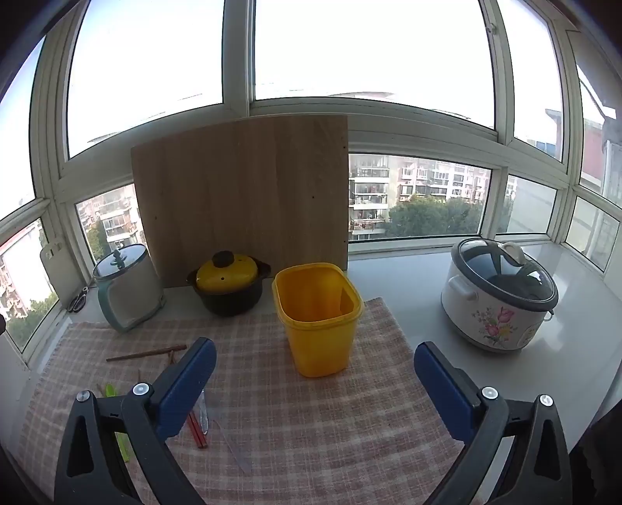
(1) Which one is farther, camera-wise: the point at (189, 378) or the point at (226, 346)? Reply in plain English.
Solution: The point at (226, 346) is the more distant one.
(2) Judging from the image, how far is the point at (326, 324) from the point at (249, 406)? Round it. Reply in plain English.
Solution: My estimate is 19 cm.
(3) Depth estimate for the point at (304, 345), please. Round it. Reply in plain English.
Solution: Close to 32 cm.
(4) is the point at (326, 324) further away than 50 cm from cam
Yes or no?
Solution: No
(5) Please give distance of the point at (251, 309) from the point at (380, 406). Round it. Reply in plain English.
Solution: That's roughly 34 cm.
